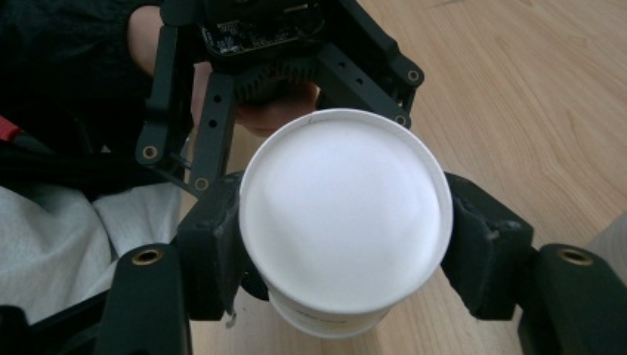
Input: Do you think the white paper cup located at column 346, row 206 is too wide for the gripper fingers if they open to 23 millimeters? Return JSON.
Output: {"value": true}
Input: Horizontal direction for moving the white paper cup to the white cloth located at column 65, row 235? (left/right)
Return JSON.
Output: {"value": "left"}
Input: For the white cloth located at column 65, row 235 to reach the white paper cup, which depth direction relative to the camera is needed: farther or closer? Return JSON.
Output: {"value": "closer"}
